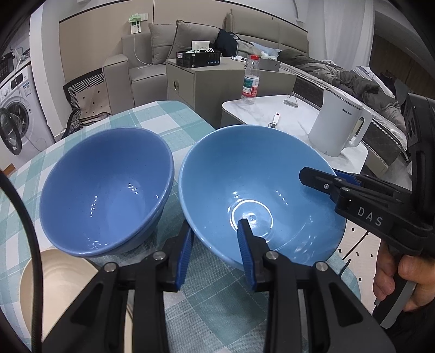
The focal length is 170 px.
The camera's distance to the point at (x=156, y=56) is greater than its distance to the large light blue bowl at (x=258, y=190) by 96.3 cm.
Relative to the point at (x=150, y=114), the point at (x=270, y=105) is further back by 31.6 cm.
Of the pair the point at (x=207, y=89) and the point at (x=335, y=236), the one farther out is the point at (x=207, y=89).
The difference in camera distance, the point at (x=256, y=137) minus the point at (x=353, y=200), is 11.5 cm.
